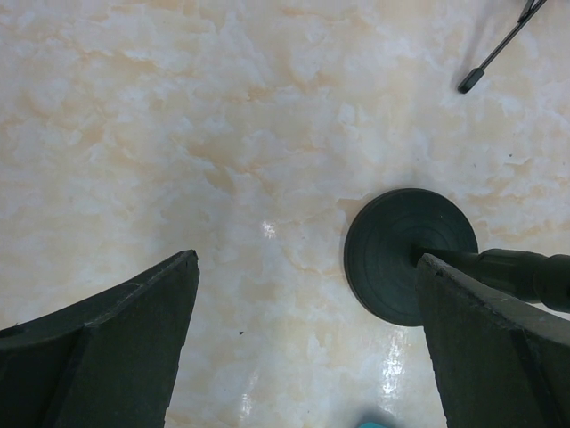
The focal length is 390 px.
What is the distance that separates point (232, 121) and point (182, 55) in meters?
0.06

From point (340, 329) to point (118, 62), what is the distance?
0.870ft

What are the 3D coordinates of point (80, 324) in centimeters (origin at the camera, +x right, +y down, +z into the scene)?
(-4.2, 2.3, 8.1)

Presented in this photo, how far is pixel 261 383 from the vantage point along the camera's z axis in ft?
0.97

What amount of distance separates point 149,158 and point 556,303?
0.27 meters

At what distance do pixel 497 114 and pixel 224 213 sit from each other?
24.5 cm

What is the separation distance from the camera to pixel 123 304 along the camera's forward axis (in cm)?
9.5

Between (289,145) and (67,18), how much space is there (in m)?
0.19

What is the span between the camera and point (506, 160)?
0.32m

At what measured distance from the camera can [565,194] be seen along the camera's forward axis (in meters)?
0.33

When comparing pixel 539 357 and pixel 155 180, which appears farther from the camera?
pixel 155 180

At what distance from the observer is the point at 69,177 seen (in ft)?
0.94

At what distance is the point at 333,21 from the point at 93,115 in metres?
0.20

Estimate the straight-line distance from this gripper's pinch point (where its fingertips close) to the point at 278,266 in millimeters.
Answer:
152

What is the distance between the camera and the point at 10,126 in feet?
0.93

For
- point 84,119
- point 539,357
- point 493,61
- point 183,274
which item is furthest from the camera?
point 493,61

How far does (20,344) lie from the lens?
0.07 m

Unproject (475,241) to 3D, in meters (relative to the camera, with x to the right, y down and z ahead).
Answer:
(0.153, 0.022, 0.302)

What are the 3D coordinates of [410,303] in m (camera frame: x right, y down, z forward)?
(0.096, 0.069, 0.292)

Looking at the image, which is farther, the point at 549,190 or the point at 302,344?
the point at 549,190

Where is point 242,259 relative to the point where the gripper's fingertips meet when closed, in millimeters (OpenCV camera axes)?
(-39, 15, 148)

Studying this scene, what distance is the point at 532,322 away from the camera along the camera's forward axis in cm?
8.0

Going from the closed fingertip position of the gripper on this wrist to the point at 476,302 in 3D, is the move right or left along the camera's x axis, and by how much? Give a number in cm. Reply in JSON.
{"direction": "right", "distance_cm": 4.1}

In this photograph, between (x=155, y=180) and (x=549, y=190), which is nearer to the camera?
(x=155, y=180)

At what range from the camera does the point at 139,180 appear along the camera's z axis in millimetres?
291

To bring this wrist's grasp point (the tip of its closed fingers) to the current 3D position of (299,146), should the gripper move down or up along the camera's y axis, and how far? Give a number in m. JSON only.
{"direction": "up", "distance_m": 0.072}

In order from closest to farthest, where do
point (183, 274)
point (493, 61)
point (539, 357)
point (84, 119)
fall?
point (539, 357), point (183, 274), point (84, 119), point (493, 61)
